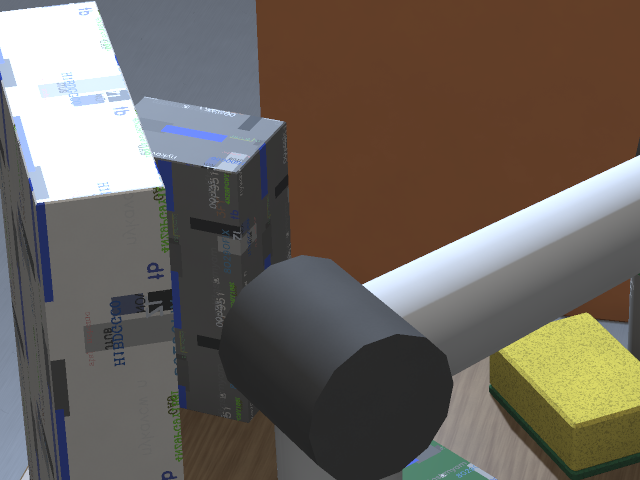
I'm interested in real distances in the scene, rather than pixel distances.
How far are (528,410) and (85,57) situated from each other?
1.224 ft

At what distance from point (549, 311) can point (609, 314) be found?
179.2cm

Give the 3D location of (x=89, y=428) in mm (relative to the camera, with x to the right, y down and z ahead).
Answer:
(-107, 88, 1197)

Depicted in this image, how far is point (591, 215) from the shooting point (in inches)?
44.67

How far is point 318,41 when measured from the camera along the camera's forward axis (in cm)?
278.8

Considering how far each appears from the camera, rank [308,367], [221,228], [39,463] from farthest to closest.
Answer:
[221,228] > [39,463] > [308,367]

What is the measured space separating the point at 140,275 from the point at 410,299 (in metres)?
0.192

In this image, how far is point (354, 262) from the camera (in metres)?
2.918

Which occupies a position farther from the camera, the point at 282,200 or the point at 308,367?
the point at 282,200

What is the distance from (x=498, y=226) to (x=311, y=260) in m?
0.124

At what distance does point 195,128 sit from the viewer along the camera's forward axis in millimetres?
1471

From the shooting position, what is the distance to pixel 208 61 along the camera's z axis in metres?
3.481

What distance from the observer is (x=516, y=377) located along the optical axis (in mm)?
1485

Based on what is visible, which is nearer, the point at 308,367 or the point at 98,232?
the point at 308,367

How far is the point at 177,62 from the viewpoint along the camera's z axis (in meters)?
3.480

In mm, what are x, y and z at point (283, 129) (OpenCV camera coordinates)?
(-21, -63, 1474)

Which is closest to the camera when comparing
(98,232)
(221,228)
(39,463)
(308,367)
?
(308,367)

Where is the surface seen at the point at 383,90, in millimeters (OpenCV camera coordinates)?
(69, -163, 2799)

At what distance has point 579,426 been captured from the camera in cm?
143.0

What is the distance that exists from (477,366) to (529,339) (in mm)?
57

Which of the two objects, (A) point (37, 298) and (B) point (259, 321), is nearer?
(B) point (259, 321)

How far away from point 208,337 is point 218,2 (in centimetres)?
219.3

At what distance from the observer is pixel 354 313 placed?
3.177 feet
